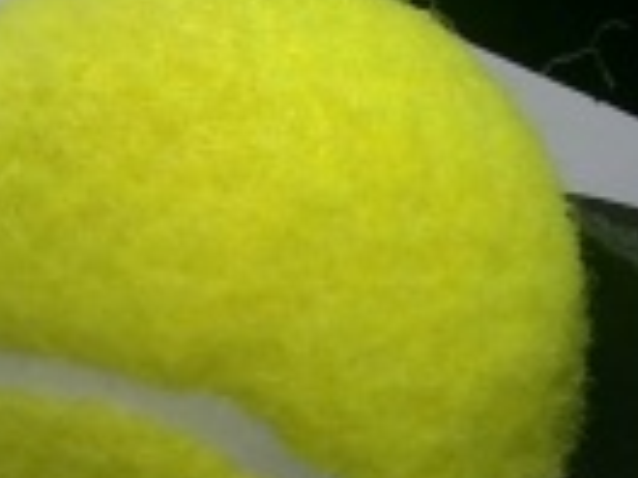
Can you tell how far pixel (268,321) is from the camera? Tell me briefly. -> Depth: 0.073 m.
I'd like to know the distance between pixel (422,301) and pixel (108,330). Tell me briefly. -> approx 0.023 m
Depth of pixel (108,330) from the viewer? Tell me briefly. -> Maybe 0.072 m.
Estimate, in the real 3D scene, the distance from pixel (157,108) to pixel (65,171). Tell me briefly. -> approx 0.008 m
In the actual world, pixel (219,161) is how far from pixel (384,292)? Tell me briefly. -> Best guess: 0.015 m.
How much distance separates the camera from pixel (157,108)? Tell me briefly. -> Around 0.076 m.
